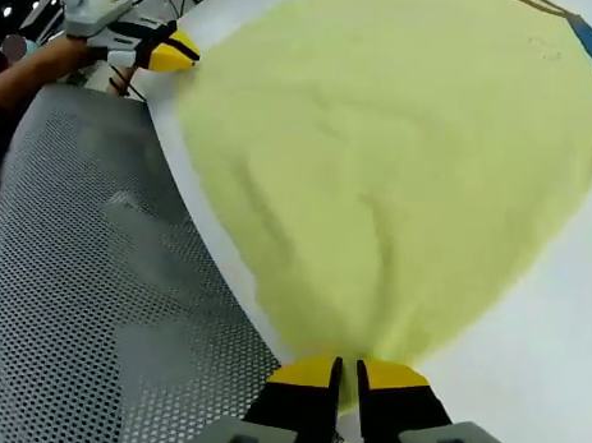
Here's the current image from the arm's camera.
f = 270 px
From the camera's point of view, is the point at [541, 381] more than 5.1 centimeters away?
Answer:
Yep.
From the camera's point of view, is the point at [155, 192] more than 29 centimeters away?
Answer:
Nope.
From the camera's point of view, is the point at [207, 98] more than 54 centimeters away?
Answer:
Nope.
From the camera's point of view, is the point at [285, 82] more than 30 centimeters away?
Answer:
Nope.
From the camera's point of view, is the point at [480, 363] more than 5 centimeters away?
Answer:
Yep.
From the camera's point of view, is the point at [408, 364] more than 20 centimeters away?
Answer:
Nope.
